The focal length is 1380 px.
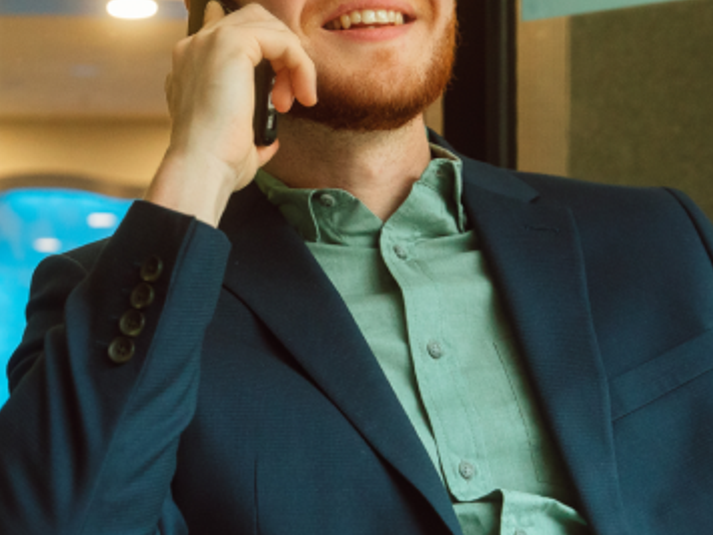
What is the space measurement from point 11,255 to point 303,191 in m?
1.19

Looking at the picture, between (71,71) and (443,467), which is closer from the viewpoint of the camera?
(443,467)

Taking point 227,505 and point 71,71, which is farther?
point 71,71

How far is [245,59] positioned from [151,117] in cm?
138

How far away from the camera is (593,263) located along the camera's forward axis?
151cm

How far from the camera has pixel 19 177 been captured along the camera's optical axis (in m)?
2.66

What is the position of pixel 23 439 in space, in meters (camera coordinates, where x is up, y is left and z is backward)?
(-0.14, 0.27, -1.12)

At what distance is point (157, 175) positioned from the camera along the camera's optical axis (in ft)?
4.26

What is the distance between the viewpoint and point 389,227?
60.9 inches

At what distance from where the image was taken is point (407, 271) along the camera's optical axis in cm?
151

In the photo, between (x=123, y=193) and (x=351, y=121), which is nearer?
(x=351, y=121)

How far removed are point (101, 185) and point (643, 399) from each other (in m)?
1.68

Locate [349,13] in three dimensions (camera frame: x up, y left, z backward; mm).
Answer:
(319, 10, -1740)

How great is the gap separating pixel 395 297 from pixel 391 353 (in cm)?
7

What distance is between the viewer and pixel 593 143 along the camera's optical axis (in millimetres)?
2577

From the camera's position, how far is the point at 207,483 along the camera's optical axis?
4.28 ft

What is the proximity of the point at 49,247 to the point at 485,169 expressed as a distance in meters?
1.29

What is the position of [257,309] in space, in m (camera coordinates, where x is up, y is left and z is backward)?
(-0.04, 0.10, -1.38)

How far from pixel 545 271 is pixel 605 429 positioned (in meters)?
0.20

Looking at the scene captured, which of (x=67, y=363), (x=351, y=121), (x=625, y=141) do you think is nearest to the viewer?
(x=67, y=363)

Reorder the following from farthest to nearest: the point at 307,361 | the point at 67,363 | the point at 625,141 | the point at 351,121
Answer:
the point at 625,141, the point at 351,121, the point at 307,361, the point at 67,363

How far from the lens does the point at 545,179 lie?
5.41 ft

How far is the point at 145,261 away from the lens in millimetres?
1134
